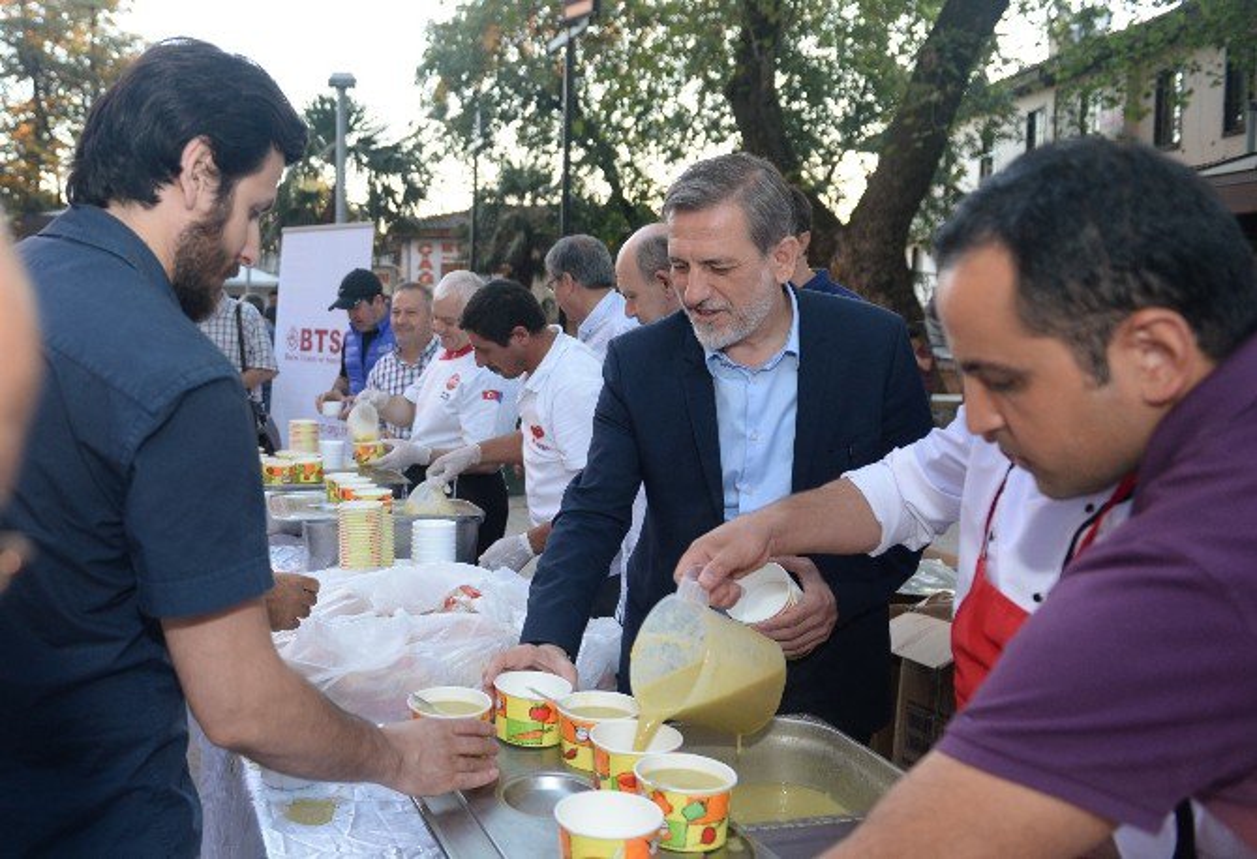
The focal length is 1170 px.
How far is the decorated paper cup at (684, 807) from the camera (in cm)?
147.9
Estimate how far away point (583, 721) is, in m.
1.84
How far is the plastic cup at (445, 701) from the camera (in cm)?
193.1
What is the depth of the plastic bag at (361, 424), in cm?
536.7
